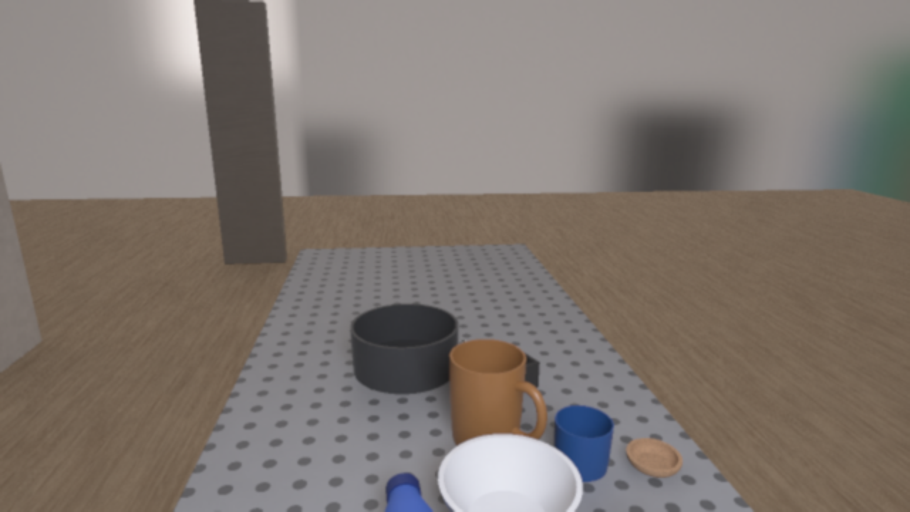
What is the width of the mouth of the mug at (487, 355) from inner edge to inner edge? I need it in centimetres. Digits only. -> 7
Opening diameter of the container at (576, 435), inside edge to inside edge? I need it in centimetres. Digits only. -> 5
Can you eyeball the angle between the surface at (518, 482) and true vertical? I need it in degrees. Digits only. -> 30
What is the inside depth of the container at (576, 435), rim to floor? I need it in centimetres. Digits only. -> 5
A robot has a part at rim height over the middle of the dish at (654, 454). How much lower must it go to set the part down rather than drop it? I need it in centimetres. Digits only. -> 1
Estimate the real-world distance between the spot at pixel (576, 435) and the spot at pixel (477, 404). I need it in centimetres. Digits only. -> 10
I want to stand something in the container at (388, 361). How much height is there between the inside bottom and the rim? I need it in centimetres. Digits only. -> 5
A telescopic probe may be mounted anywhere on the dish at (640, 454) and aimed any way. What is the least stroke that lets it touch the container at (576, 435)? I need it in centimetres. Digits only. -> 2
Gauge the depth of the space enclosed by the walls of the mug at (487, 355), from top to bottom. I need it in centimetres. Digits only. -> 9
